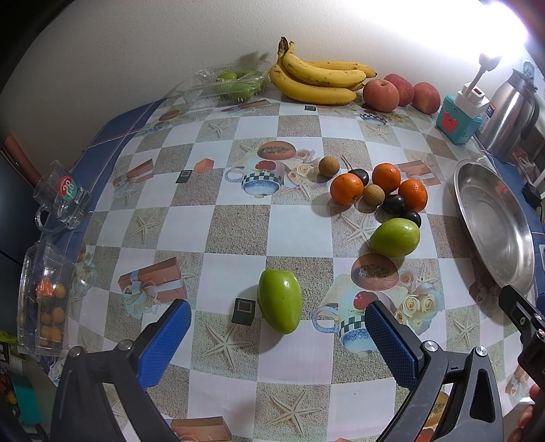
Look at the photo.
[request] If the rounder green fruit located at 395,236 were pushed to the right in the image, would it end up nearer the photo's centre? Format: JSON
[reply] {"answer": "no"}
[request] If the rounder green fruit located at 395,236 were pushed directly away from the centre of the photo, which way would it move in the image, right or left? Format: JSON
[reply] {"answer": "right"}
